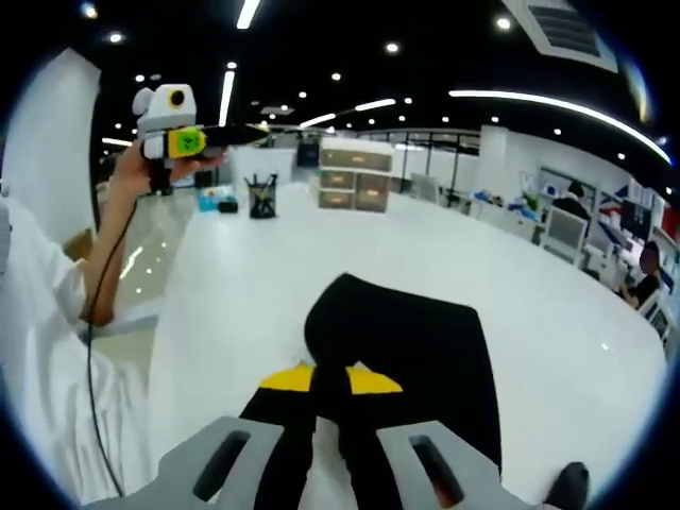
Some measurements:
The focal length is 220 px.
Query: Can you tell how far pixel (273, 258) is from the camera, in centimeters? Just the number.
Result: 37.4
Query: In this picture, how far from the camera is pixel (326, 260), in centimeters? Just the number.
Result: 38.1
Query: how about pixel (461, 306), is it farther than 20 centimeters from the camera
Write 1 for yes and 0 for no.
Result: 1
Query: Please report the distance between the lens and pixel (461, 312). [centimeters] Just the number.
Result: 25.2
